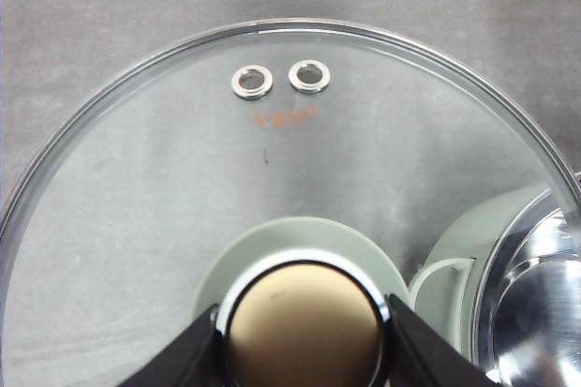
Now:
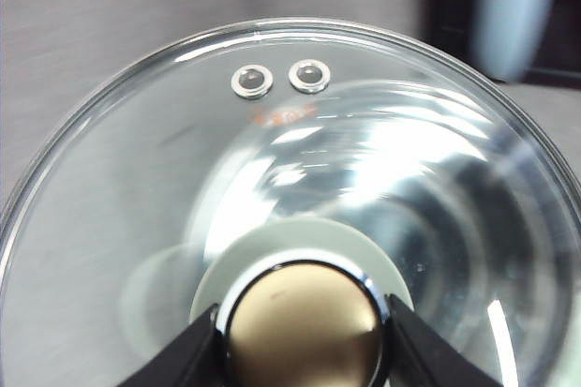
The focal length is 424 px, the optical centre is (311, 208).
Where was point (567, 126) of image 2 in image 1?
out of view
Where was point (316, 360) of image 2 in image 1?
moved
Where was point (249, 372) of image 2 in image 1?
moved
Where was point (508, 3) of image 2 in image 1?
out of view
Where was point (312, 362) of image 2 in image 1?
moved
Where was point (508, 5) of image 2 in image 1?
out of view
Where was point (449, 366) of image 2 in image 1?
on the gripper
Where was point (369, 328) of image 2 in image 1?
moved
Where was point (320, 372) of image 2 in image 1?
moved
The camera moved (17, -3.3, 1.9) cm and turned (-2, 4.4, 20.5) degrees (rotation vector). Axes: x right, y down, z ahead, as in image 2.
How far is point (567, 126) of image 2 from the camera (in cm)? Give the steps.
Match in image 1: out of view, so can't triangulate
Depth by eye ≈ 43.1 cm
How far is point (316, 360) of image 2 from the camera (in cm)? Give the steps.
Match in image 1: it moved, so can't triangulate
Depth by eye ≈ 10.7 cm
